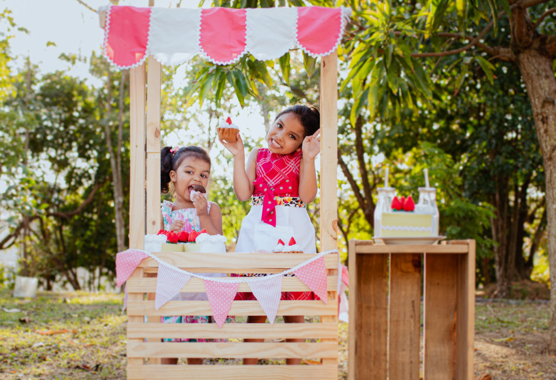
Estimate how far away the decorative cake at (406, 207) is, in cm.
177.0
